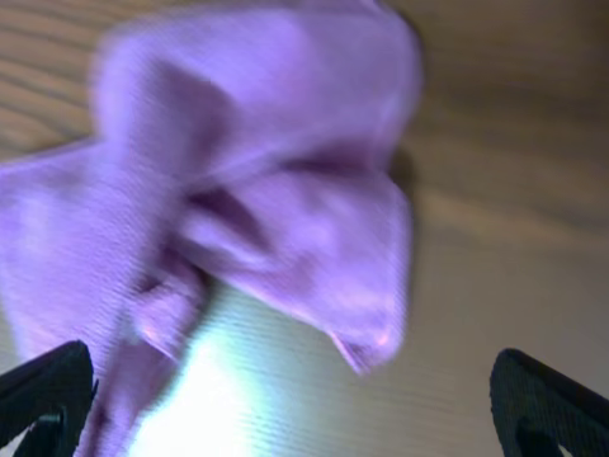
Operator: How far away does the spot at pixel <503, 278> sit from the point where this was shot in m? A rough figure will do.
Robot: 0.20 m.
Operator: How far away does the spot at pixel <399, 187> sit from the point where this was shot in m? A rough figure will do.
Robot: 0.20 m.
Operator: How far away does the spot at pixel <193, 218> sit from the point where this was shot in m? A rough figure will do.
Robot: 0.19 m.
Operator: How far away does the spot at pixel <20, 172> sit from the point where this was shot in m? A rough figure will do.
Robot: 0.21 m.
Operator: How far away does the spot at pixel <315, 179> sit from the point where this was shot in m? A rough figure will do.
Robot: 0.20 m.
